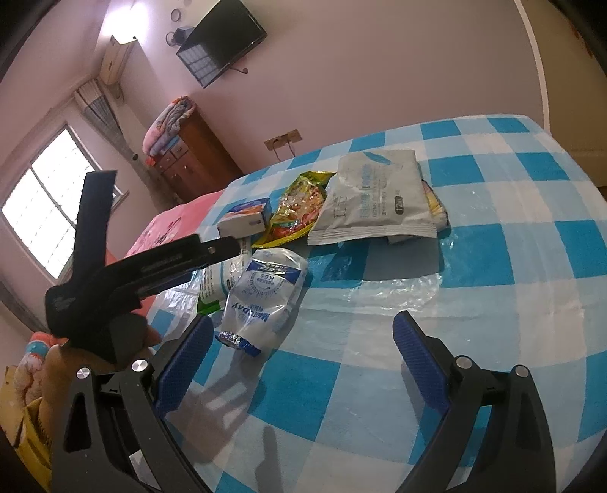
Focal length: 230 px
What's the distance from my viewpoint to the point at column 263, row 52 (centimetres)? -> 104.8 centimetres
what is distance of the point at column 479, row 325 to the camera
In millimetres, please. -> 106 millimetres
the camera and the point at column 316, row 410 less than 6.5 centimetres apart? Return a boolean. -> false
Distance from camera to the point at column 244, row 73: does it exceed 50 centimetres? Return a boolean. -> true
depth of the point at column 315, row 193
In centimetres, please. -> 22.9 centimetres
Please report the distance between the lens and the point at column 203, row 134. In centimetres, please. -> 175.6 centimetres
